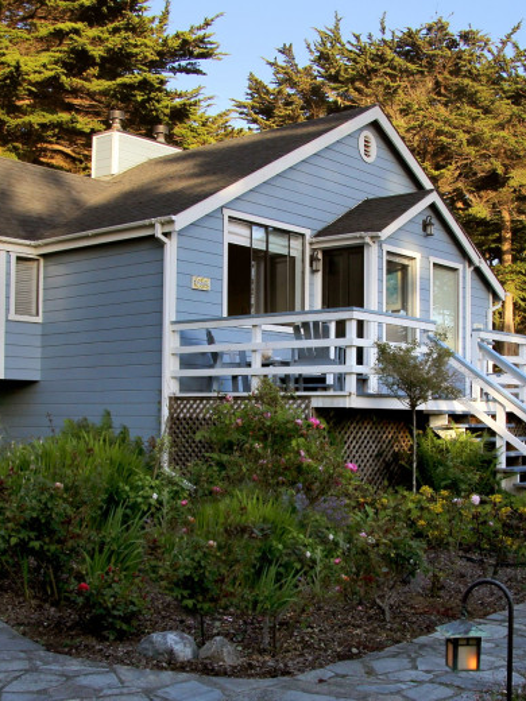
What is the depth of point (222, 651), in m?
5.57
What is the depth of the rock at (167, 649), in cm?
558.0
